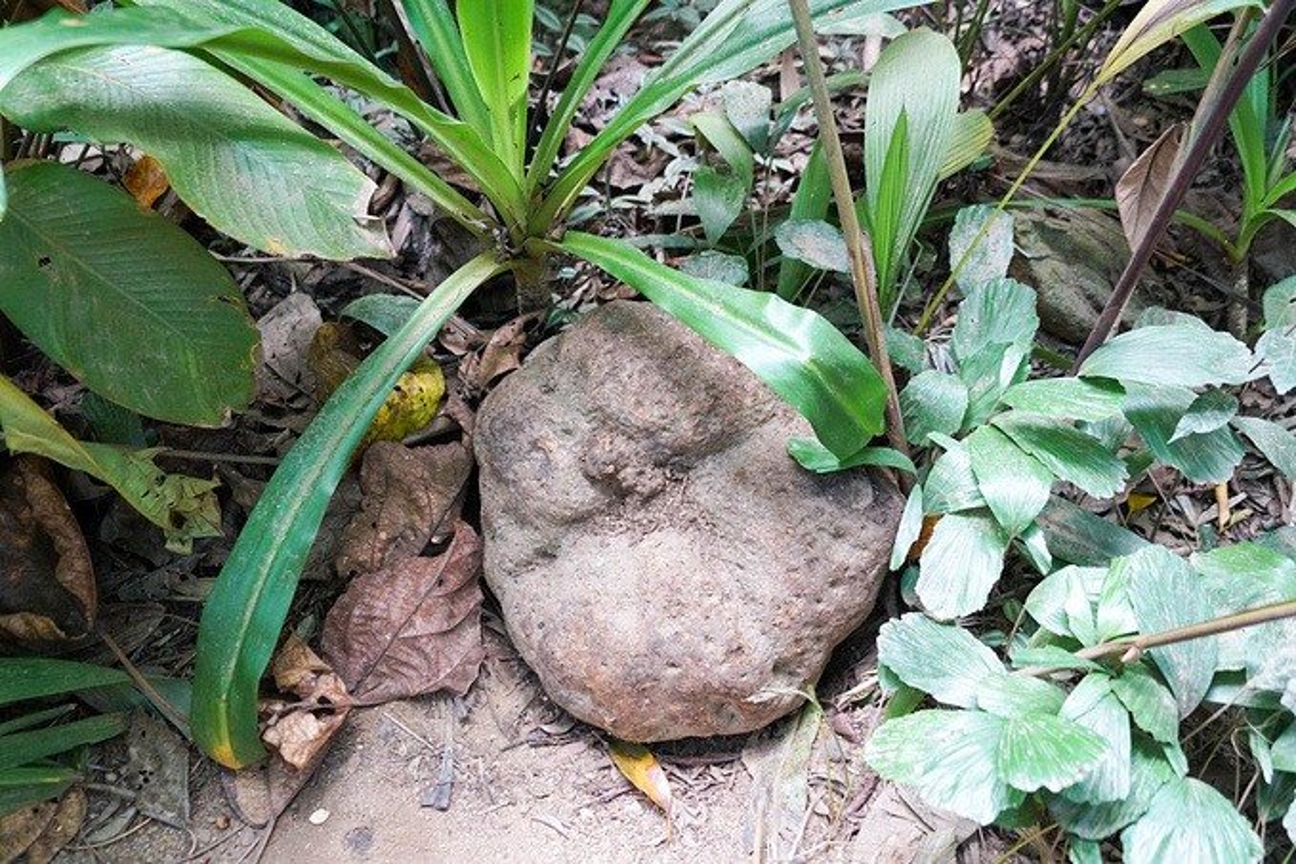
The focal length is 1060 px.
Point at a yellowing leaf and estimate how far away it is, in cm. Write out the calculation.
Location: (642, 771)
Edges: (613, 739), (668, 828)
Apparent span = √((668 - 613)² + (828 - 739)²) = 105 px
Real span ≈ 9.2 cm
Distance = focal length · real span / apparent span = 1060 · 9.2 / 105 = 92.9 cm
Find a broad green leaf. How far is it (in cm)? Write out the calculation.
Location: (294, 533)
Edges: (195, 739), (485, 254)
Apparent span = √((485 - 195)² + (739 - 254)²) = 565 px
Real span ≈ 46.4 cm
Distance = focal length · real span / apparent span = 1060 · 46.4 / 565 = 87.1 cm
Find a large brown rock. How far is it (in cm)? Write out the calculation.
Location: (667, 533)
Edges: (537, 349), (796, 704)
Apparent span = √((796 - 537)² + (704 - 349)²) = 439 px
Real span ≈ 38.6 cm
Distance = focal length · real span / apparent span = 1060 · 38.6 / 439 = 93.2 cm
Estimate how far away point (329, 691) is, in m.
0.93
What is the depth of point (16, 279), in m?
0.83
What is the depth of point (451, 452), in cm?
101.6
